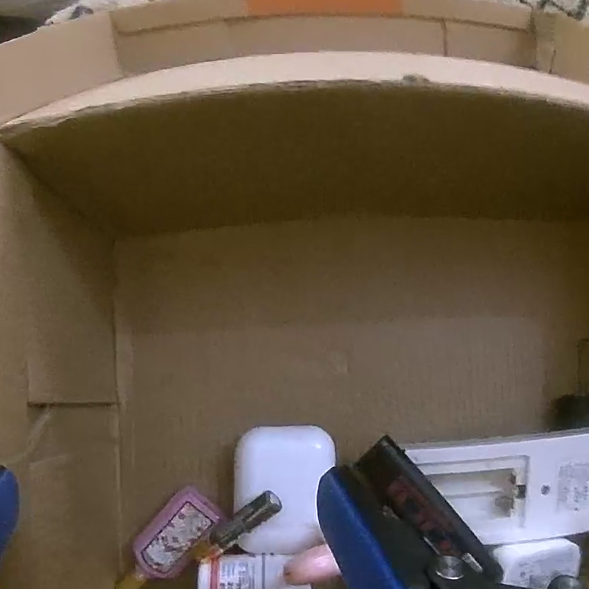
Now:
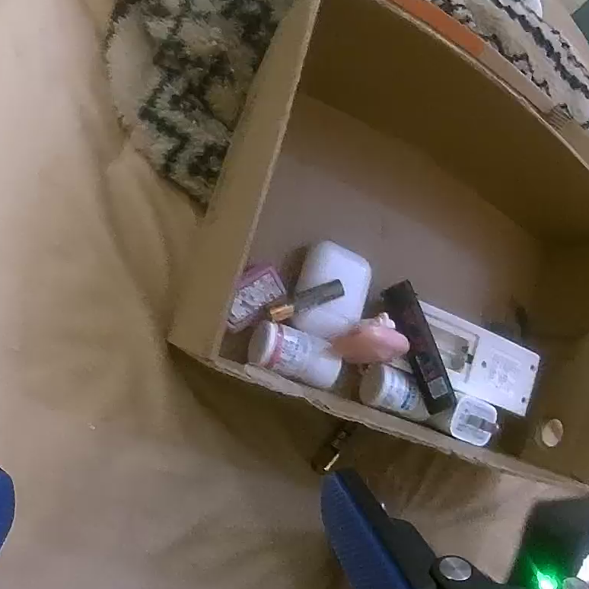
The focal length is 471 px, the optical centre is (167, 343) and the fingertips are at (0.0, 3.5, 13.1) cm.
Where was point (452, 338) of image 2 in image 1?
[487, 474]
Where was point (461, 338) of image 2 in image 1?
[500, 469]
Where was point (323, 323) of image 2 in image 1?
[276, 540]
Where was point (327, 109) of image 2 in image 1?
[203, 237]
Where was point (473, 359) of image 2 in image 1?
[527, 490]
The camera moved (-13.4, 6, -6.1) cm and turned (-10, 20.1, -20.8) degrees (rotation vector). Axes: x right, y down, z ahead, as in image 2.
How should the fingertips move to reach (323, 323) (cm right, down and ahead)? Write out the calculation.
Same point in image 1: (276, 540)
Lens distortion: noticeable, but triangulation still works here
Corrected for the turn = (276, 540) rotated by (10, -20.1, 20.8) degrees = (52, 446)
Parallax in x = 52 - 323 = -271 px
Pixels from centre = 52 - 167 = -115 px
Depth = (focal length * move right - pixels from centre * move ahead) / parallax = (471 * (-13.4) - (-115) * (-6.1)) / (-271) = (-6311.4 - 701.5) / (-271) = -7012.9 / (-271) = 25.9 cm
Right of the camera ≈ 9.0 cm
Down from the camera ≈ -1.1 cm
Offset = (right, down, depth) - fingertips = (9.0, -1.1, 25.9) - (0.0, 3.5, 13.1) = (9.0, -4.6, 12.8) cm
Would closing now pinch that exact spot? no
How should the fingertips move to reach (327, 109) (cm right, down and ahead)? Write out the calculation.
Same point in image 1: (203, 237)
Lens distortion: too large to triangulate
Estimated depth ≈ 26.4 cm
Right of the camera ≈ 10.3 cm
Down from the camera ≈ -15.1 cm
Offset = (right, down, depth) - fingertips = (10.3, -15.1, 26.4) - (0.0, 3.5, 13.1) = (10.3, -18.6, 13.3) cm
Would closing now pinch that exact spot? no
